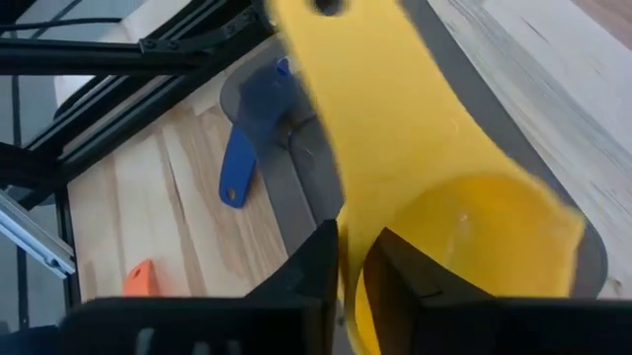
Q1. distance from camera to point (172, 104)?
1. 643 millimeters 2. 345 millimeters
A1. 2

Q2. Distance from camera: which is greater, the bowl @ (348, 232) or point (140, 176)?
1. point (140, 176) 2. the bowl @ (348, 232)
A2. 1

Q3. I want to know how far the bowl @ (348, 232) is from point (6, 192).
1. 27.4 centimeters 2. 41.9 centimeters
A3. 2

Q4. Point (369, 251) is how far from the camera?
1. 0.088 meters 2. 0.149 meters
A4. 1

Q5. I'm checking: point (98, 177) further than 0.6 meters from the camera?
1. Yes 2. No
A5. 2

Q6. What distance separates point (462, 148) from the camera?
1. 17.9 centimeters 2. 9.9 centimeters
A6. 2

